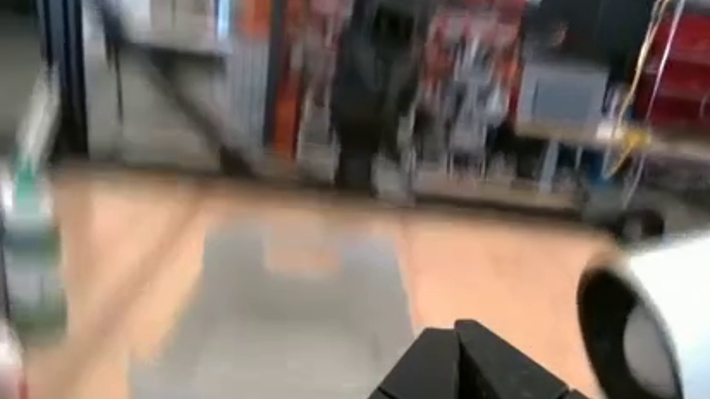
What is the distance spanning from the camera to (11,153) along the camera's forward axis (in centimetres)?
72.8

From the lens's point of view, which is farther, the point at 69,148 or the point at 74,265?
the point at 69,148

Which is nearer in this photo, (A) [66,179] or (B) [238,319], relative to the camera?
(B) [238,319]

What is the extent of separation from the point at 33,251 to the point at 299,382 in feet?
0.630

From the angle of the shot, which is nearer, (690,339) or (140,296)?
(690,339)

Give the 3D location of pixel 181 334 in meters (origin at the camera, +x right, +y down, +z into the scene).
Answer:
(-0.118, 0.093, 0.384)

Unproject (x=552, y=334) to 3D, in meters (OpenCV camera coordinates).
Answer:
(0.176, 0.120, 0.475)

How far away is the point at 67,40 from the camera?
68.8 centimetres

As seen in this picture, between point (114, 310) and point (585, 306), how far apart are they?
34.3cm

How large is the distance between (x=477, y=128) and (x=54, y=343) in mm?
2055

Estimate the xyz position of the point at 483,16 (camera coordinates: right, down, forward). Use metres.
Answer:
(0.504, -0.709, 2.190)

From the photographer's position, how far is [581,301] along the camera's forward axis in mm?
336

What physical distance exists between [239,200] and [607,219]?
0.506m

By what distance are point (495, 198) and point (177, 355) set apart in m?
0.563

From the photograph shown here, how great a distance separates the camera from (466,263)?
605 millimetres

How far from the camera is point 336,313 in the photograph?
1.427 ft

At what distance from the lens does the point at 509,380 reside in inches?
2.93

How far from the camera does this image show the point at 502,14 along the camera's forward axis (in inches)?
86.55

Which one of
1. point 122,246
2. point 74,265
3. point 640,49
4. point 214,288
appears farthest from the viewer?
point 640,49

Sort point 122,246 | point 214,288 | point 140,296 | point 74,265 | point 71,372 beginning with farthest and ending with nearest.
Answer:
point 122,246
point 74,265
point 140,296
point 214,288
point 71,372

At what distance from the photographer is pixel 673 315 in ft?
0.816

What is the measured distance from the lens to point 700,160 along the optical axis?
229.1cm

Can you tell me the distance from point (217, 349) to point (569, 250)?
47.4 cm
